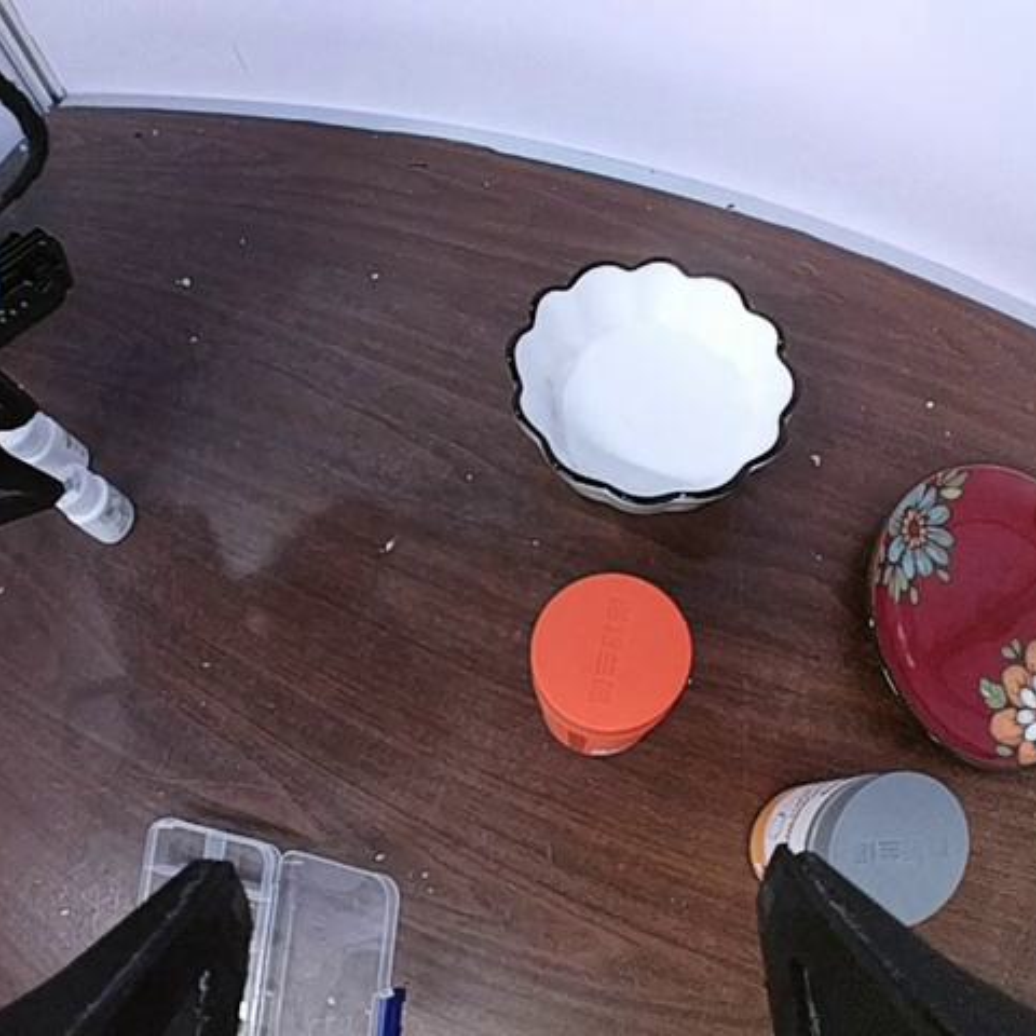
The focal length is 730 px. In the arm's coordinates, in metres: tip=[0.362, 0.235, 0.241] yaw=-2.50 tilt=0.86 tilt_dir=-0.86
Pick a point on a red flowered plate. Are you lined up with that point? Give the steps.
Red flowered plate: pixel (991, 583)
Going straight down, the gripper lands at: (550, 858)
Error right in the picture: about 0.235 m
Error up in the picture: about 0.109 m
Picture right, in the arm's axes = (cos(yaw), sin(yaw)) = (cos(-2.50), sin(-2.50)) = (-0.801, -0.598)
Picture up, in the arm's axes = (-sin(yaw), cos(yaw)) = (0.598, -0.801)
Move = error right * picture right + error up * picture up = 0.235 * (-0.801, -0.598) + 0.109 * (0.598, -0.801) = (-0.123, -0.228) m
Goal = tip + move = (0.362, 0.235) + (-0.123, -0.228) = (0.239, 0.007) m
Length of the move = sqrt((-0.123)^2 + (-0.228)^2) = 0.259 m
Lined up (within 0.02 m)? 0.259 >= 0.02, so no
